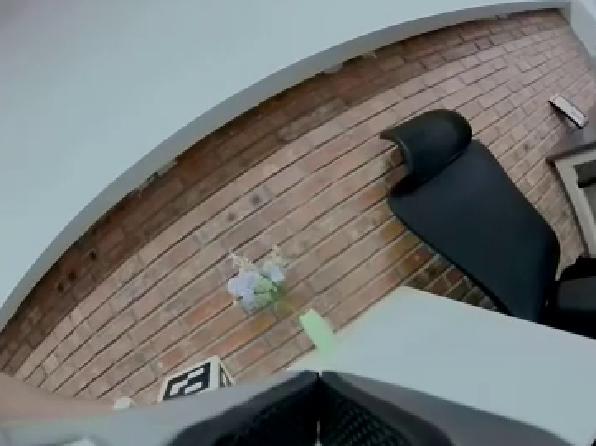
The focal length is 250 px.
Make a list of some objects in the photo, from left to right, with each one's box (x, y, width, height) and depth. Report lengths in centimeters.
1. white box: [160, 357, 74, 44]; 20.3 cm
2. green object: [300, 309, 37, 46]; 60.1 cm

